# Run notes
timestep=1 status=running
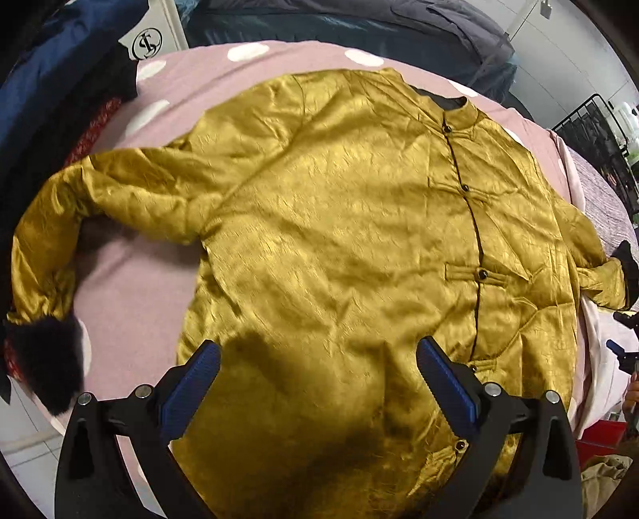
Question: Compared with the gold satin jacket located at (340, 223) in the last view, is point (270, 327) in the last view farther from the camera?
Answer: No.

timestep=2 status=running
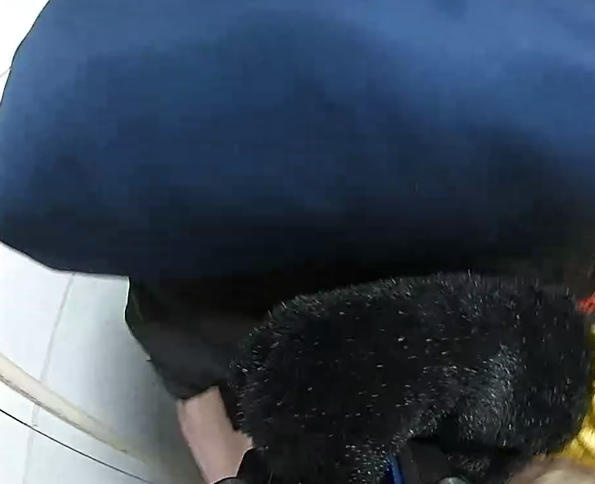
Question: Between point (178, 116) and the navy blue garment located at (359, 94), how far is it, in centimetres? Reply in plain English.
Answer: roughly 3.9 cm

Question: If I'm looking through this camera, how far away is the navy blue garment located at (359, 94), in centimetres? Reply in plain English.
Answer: Somewhere near 7.9 cm.

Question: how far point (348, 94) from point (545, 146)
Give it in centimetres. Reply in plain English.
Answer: About 5.0 cm.

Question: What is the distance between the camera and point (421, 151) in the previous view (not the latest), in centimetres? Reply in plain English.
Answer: It's roughly 22.5 cm from the lens.

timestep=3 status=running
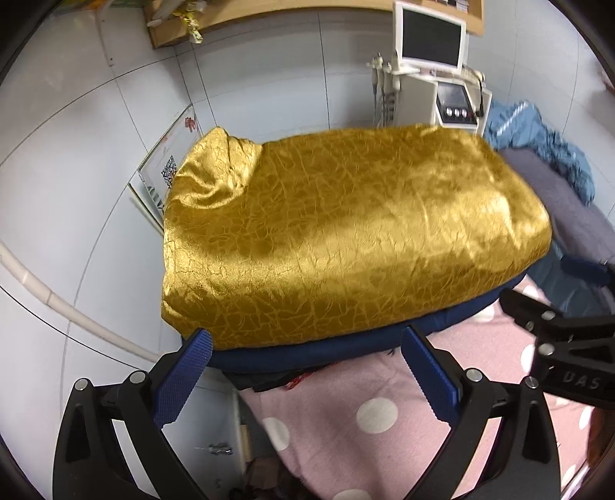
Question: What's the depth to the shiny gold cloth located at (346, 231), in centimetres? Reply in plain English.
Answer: Maybe 18.7 cm.

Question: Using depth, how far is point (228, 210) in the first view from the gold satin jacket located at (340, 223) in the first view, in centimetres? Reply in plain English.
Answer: Looks like 8.7 cm.

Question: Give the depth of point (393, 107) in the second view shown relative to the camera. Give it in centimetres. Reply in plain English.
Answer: 8.0 cm.

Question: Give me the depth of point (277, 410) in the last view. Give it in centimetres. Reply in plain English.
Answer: Close to 36.0 cm.

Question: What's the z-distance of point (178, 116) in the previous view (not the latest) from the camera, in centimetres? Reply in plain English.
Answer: Around 8.3 cm.

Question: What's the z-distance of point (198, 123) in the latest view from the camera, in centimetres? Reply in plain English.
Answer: The camera is 99.5 cm from point (198, 123) in the latest view.

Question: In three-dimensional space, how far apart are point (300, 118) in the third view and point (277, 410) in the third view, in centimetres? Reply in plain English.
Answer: ~125.7 cm

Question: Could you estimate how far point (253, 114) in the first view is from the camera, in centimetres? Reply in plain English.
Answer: It's 21.1 cm away.

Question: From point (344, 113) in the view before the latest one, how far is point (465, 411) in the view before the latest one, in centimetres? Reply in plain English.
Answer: It comes to 7.4 cm.

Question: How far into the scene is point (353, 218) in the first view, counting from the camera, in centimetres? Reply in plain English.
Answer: 19.4 cm, roughly.

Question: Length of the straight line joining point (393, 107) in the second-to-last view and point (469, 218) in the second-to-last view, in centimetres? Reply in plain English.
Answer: About 3.8 cm.

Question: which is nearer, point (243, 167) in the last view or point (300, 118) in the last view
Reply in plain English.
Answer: It's point (243, 167) in the last view.

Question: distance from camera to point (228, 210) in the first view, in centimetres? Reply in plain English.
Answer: It's about 17.3 cm away.

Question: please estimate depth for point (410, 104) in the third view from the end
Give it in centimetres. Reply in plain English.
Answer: Roughly 24.2 cm from the viewpoint.

